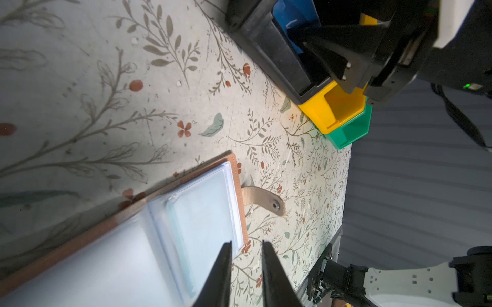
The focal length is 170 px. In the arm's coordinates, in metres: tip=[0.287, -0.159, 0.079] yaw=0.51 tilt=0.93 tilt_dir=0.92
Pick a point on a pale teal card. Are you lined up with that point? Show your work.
Pale teal card: pixel (204, 212)
Spot straight below the gripper: (192, 220)
Error right in the image ≈ 0.011 m
Error up in the image ≈ 0.001 m
Image right, in the arm's axes = (cos(yaw), sin(yaw)) = (cos(0.51), sin(0.51)) = (0.873, 0.488)
Image up, in the arm's axes = (-sin(yaw), cos(yaw)) = (-0.488, 0.873)
Move = error right * image right + error up * image up = 0.011 * (0.873, 0.488) + 0.001 * (-0.488, 0.873) = (0.009, 0.006) m
Goal = tip + move = (0.287, -0.159) + (0.009, 0.006) = (0.296, -0.153) m
Length of the move = sqrt(0.009^2 + 0.006^2) = 0.011 m
Lined up (within 0.02 m)? 0.011 < 0.02, so yes
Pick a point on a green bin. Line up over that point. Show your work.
Green bin: pixel (351, 130)
Spot straight below the gripper: (192, 220)
Error right in the image ≈ 0.376 m
Error up in the image ≈ 0.057 m
Image right, in the arm's axes = (cos(yaw), sin(yaw)) = (cos(0.51), sin(0.51)) = (0.873, 0.488)
Image up, in the arm's axes = (-sin(yaw), cos(yaw)) = (-0.488, 0.873)
Move = error right * image right + error up * image up = 0.376 * (0.873, 0.488) + 0.057 * (-0.488, 0.873) = (0.300, 0.233) m
Goal = tip + move = (0.287, -0.159) + (0.300, 0.233) = (0.587, 0.074) m
Length of the move = sqrt(0.300^2 + 0.233^2) = 0.380 m
Lined up to begin with (within 0.02 m)? 0.380 >= 0.02, so no
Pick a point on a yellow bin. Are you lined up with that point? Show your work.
Yellow bin: pixel (319, 112)
Spot straight below the gripper: (192, 220)
Error right in the image ≈ 0.192 m
Error up in the image ≈ 0.083 m
Image right, in the arm's axes = (cos(yaw), sin(yaw)) = (cos(0.51), sin(0.51)) = (0.873, 0.488)
Image up, in the arm's axes = (-sin(yaw), cos(yaw)) = (-0.488, 0.873)
Move = error right * image right + error up * image up = 0.192 * (0.873, 0.488) + 0.083 * (-0.488, 0.873) = (0.127, 0.166) m
Goal = tip + move = (0.287, -0.159) + (0.127, 0.166) = (0.414, 0.007) m
Length of the move = sqrt(0.127^2 + 0.166^2) = 0.209 m
Lined up (within 0.02 m)? 0.209 >= 0.02, so no
